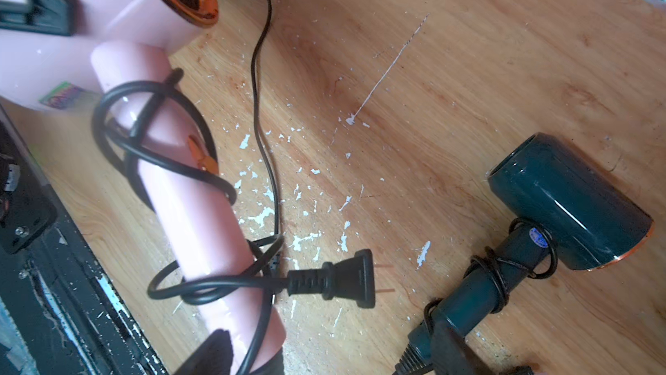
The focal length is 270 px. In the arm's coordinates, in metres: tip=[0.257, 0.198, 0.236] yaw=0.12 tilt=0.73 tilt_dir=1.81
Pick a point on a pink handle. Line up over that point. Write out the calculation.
Pink handle: at (191, 210)
Going straight down, the gripper lands at: (353, 289)
Gap right in the picture ~ -0.071 m
Gap up in the picture ~ 0.047 m
Picture right, in the arm's axes = (cos(yaw), sin(yaw)) = (cos(0.12), sin(0.12)) = (0.993, 0.120)
Picture up, in the arm's axes = (-sin(yaw), cos(yaw)) = (-0.120, 0.993)
Move = gap right * picture right + gap up * picture up = -0.071 * (0.993, 0.120) + 0.047 * (-0.120, 0.993) = (-0.076, 0.038) m
New position = tip + move = (0.257, 0.198) + (-0.076, 0.038) = (0.181, 0.236) m
Length of the move = sqrt((-0.076)**2 + 0.038**2) = 0.085 m
Lined up before moving (within 0.02 m)? 0.085 >= 0.02, so no
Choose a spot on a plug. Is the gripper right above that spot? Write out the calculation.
Plug: at (344, 279)
Going straight down, the gripper lands at: (353, 289)
Gap right in the picture ~ 0.000 m
Gap up in the picture ~ 0.018 m
Picture right, in the arm's axes = (cos(yaw), sin(yaw)) = (cos(0.12), sin(0.12)) = (0.993, 0.120)
Picture up, in the arm's axes = (-sin(yaw), cos(yaw)) = (-0.120, 0.993)
Move = gap right * picture right + gap up * picture up = 0.000 * (0.993, 0.120) + 0.018 * (-0.120, 0.993) = (-0.002, 0.018) m
New position = tip + move = (0.257, 0.198) + (-0.002, 0.018) = (0.255, 0.216) m
Length of the move = sqrt((-0.002)**2 + 0.018**2) = 0.018 m
Lined up (within 0.02 m)? 0.018 < 0.02, so yes
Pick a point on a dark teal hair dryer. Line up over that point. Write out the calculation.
Dark teal hair dryer: at (564, 210)
Going straight down, the gripper lands at: (353, 289)
Gap right in the picture ~ 0.191 m
Gap up in the picture ~ 0.071 m
Picture right, in the arm's axes = (cos(yaw), sin(yaw)) = (cos(0.12), sin(0.12)) = (0.993, 0.120)
Picture up, in the arm's axes = (-sin(yaw), cos(yaw)) = (-0.120, 0.993)
Move = gap right * picture right + gap up * picture up = 0.191 * (0.993, 0.120) + 0.071 * (-0.120, 0.993) = (0.181, 0.093) m
New position = tip + move = (0.257, 0.198) + (0.181, 0.093) = (0.438, 0.291) m
Length of the move = sqrt(0.181**2 + 0.093**2) = 0.203 m
Lined up before moving (within 0.02 m)? 0.203 >= 0.02, so no
